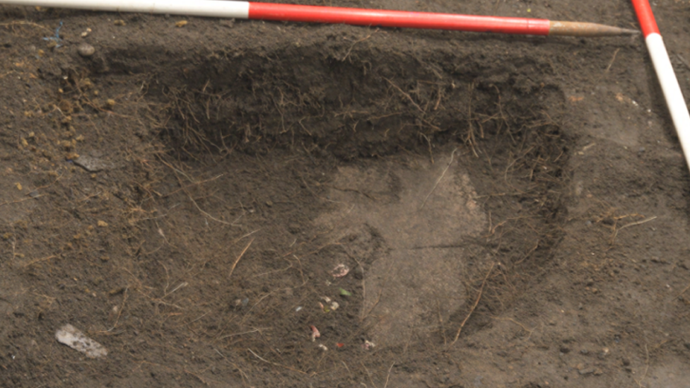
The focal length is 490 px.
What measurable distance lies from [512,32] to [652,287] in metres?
1.45

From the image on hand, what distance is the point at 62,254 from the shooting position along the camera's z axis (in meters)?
2.05

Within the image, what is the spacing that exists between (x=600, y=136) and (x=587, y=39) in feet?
2.01

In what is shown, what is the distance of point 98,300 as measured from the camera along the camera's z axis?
2.01 m

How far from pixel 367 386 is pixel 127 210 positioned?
1.36 metres

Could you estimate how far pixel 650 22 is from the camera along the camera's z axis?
275 cm

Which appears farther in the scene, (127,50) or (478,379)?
(127,50)

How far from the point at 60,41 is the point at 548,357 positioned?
270cm

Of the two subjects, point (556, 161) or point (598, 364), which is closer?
point (598, 364)

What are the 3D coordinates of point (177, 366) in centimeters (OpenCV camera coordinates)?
(-66, 68, 192)

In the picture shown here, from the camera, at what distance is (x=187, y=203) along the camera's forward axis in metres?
2.60

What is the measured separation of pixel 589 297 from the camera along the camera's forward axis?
217 centimetres

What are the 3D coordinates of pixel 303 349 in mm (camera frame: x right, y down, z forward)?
(-189, 712, 2227)

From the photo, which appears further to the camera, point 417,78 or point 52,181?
point 417,78

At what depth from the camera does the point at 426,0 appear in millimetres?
2764

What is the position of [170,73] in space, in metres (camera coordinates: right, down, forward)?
(-0.90, -0.62, 2.49)

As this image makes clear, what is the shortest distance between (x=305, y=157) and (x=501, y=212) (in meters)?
1.13

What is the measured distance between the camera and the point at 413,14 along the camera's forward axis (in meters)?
2.58

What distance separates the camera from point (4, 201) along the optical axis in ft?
6.82

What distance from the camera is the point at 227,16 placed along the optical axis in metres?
2.52

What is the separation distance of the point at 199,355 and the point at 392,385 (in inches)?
31.3
